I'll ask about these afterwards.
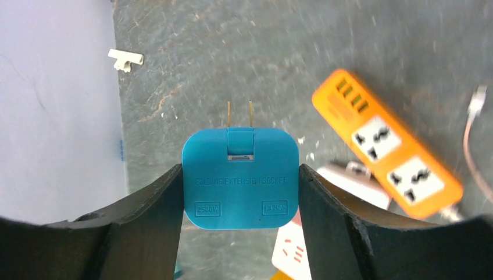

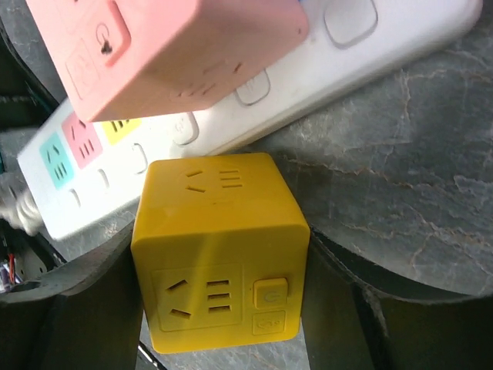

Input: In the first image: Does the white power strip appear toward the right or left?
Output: right
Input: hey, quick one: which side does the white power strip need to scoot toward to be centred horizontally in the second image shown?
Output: right
